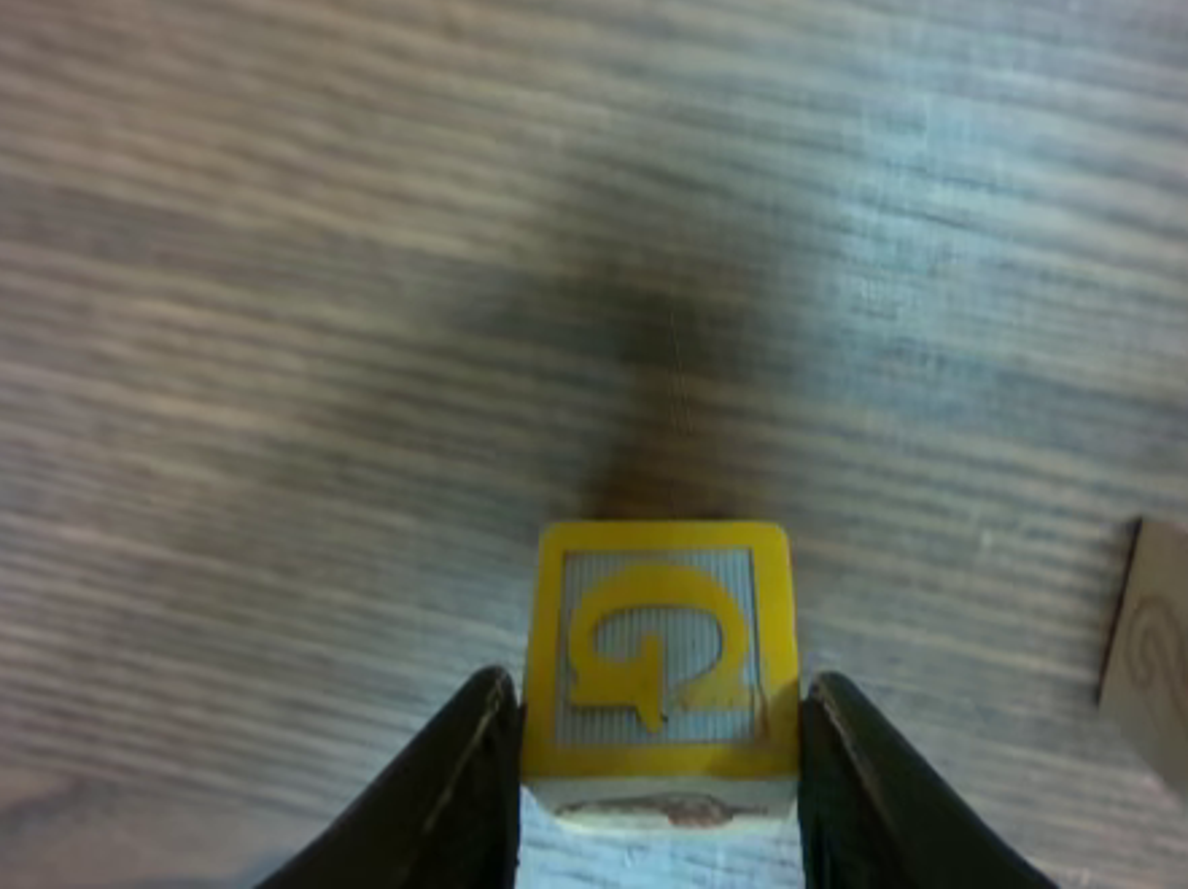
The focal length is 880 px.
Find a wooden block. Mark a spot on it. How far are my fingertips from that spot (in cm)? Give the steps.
Where the fingertips would meet: pixel (658, 721), depth ≈ 9.5 cm
Wooden block: pixel (664, 655), depth ≈ 9.3 cm
Ahead = object depth − fingertip depth = 9.3 − 9.5 = -0.2 cm
Right of the fingertips ≈ 0.1 cm
Down from the fingertips ≈ -0.8 cm
Distance = √(ahead² + right² + down²) = √((-0.2)² + 0.1² + (-0.8)²) = 0.8 cm
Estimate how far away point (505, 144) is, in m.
0.12
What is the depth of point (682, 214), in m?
0.12
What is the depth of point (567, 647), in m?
0.09
